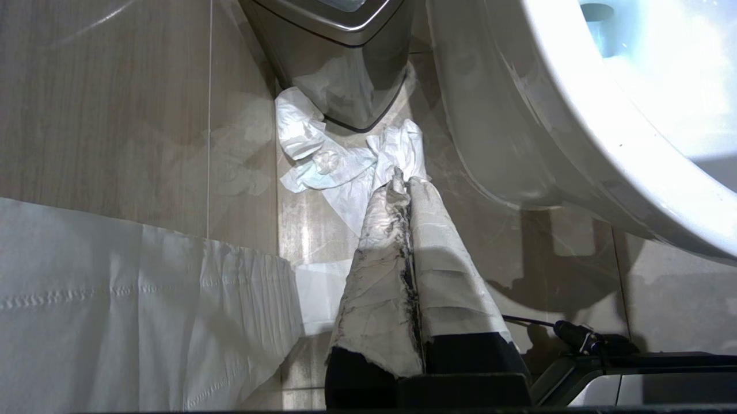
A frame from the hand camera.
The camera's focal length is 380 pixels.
What's the depth of the surface at [539, 117] in this frame (mm)?
Answer:
274
From the camera, how far is the surface at [528, 34] (mm)?
Answer:
252
From the camera, how far is the surface at [589, 114] (mm)?
Answer:
235
Is the surface at [128, 184] farther from the camera than the surface at [448, 160], or is it the other way around?
Answer:
surface at [448, 160]
Can you tell how far the surface at [632, 160] is from the camera (mm)?
Answer:
228
Give me the depth of the surface at [113, 283]. Use mm.
Answer:
236
